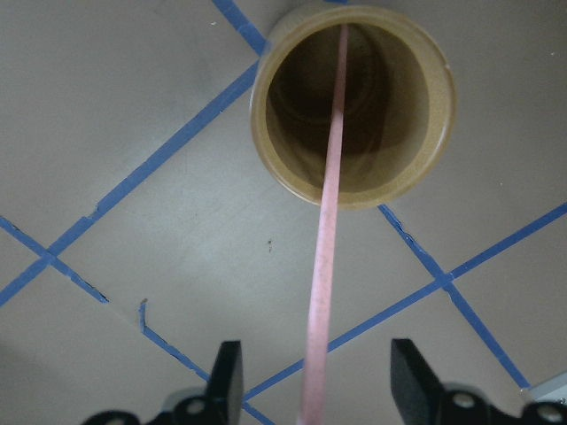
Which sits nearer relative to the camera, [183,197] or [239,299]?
[183,197]

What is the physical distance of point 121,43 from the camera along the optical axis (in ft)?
0.865

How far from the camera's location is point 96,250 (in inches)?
13.30

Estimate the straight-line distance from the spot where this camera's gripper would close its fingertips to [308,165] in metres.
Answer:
0.097

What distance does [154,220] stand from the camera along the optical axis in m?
0.326

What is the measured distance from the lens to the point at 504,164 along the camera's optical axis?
1.019 feet

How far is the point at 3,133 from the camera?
289 mm

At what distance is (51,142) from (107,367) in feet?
0.759

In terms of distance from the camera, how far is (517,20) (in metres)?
0.263

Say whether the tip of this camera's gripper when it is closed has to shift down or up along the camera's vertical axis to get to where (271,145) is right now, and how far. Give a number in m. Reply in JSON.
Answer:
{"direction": "up", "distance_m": 0.087}

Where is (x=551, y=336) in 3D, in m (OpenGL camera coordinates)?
(0.257, -0.125, -0.398)

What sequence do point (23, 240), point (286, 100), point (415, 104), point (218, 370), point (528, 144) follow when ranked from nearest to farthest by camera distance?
point (218, 370) → point (415, 104) → point (286, 100) → point (528, 144) → point (23, 240)

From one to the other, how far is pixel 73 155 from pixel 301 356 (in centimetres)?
27.1

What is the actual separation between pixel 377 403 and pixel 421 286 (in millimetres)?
159

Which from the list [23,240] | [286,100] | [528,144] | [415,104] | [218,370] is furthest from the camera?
[23,240]

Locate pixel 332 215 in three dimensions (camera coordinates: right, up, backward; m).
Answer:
(0.018, -0.002, -0.167)

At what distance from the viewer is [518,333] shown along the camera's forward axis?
1.295 ft

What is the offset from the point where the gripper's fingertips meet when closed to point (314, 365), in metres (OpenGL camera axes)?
(-0.002, 0.009, 0.025)

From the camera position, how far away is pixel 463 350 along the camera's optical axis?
0.404 m

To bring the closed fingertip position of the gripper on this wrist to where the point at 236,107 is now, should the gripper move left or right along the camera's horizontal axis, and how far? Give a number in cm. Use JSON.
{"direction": "left", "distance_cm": 4.7}

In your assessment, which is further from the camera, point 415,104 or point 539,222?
point 539,222

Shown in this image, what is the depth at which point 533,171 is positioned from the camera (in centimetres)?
31.4

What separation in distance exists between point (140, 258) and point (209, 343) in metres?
0.111

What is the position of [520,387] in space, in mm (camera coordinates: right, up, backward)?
(245, -188, -431)

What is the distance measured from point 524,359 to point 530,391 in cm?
5.1

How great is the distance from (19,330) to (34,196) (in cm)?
14.9

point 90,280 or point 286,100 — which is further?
point 90,280
